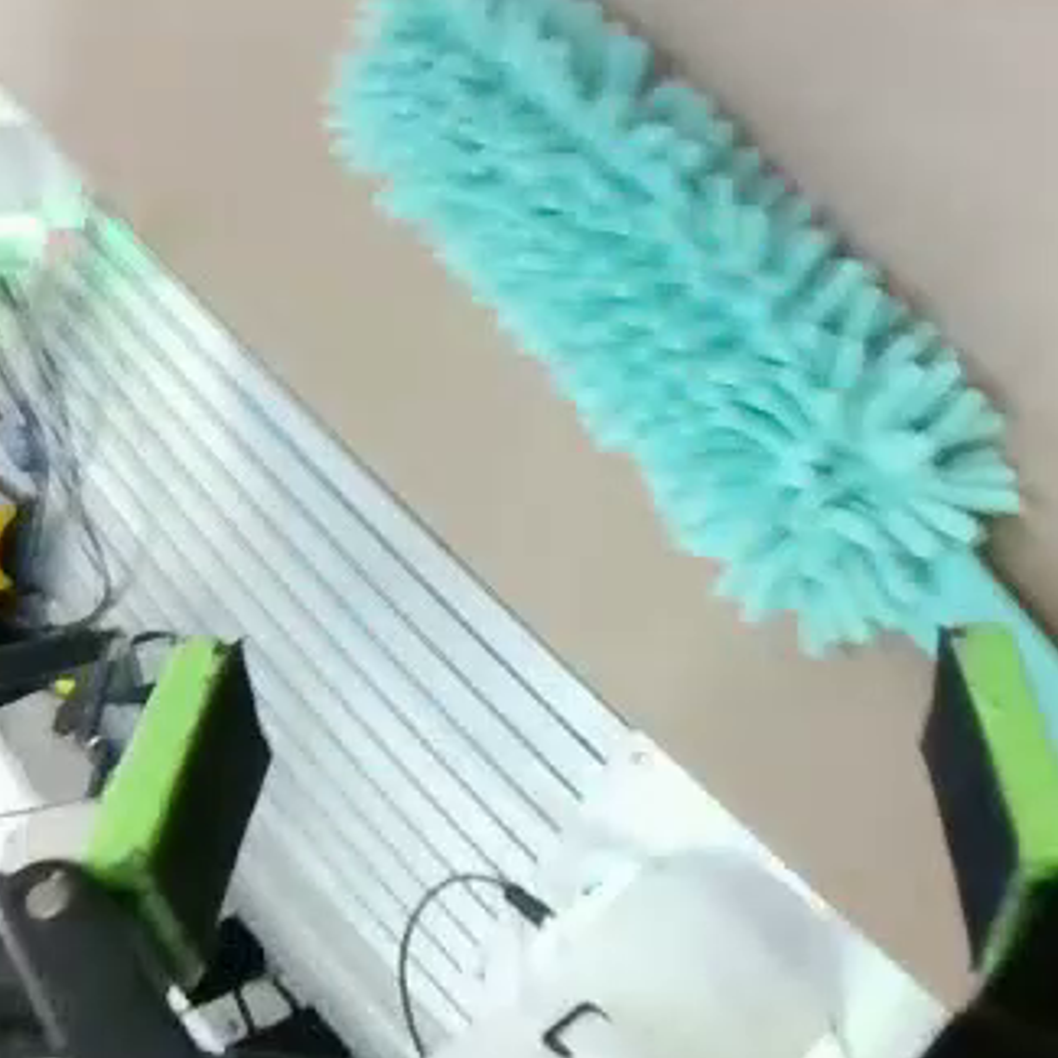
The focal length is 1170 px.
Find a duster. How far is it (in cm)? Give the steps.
Location: (662, 333)
Opposite edges: (677, 544), (929, 323)
Size in pixels = √((929 - 677)² + (544 - 323)²) = 335 px
True size ≈ 10.5 cm
Distance from the camera = focal length · true size / size in pixels = 1170 · 10.5 / 335 = 36.7 cm
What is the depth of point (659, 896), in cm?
53.2
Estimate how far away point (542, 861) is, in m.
0.631
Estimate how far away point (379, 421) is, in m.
0.496
